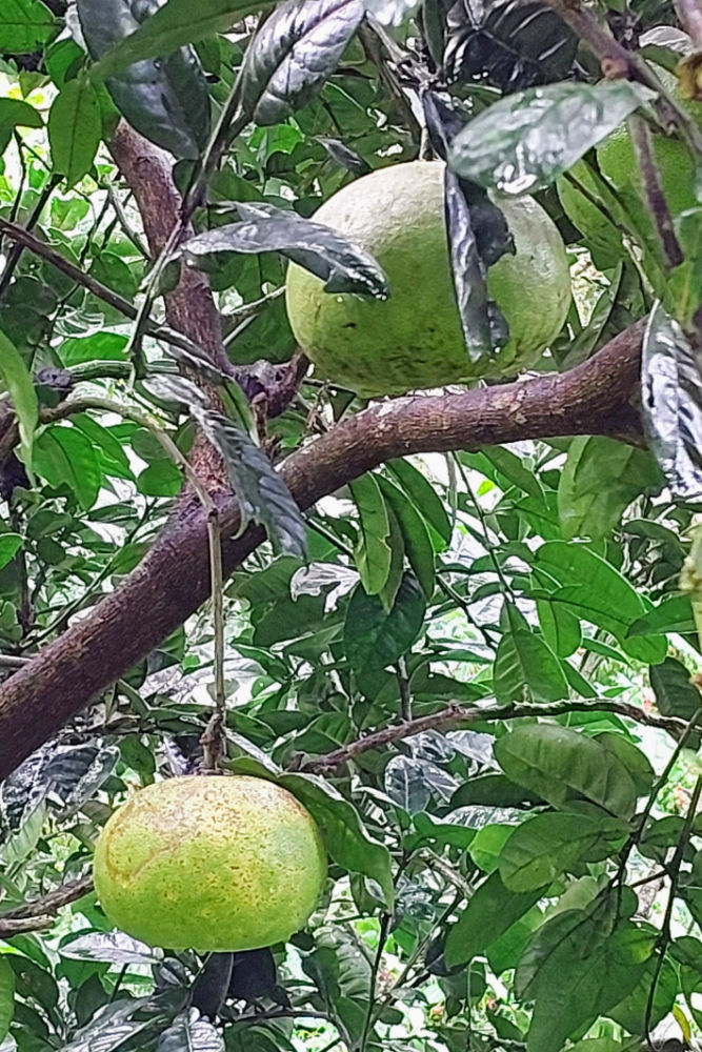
6 cm of clearance, enough for the small unripe fruit @ x=209, y=864? (Y/N)
=> N.
39 cm of clearance, enough for the pomelo on branch @ x=423, y=289? (Y/N)
=> Y.
what length is the green leaf @ x=541, y=133
=> 8.4 cm.
What would a ruler say the glossy dark green leaf @ x=468, y=238 is, lengthwise?
=> 13.2 cm.
Which is further into the scene, the small unripe fruit @ x=209, y=864 or the glossy dark green leaf @ x=468, y=238?
=> The small unripe fruit.
Is the pomelo on branch @ x=423, y=289 or is the green leaf @ x=541, y=133 the farther one from the camera?
=> The pomelo on branch.
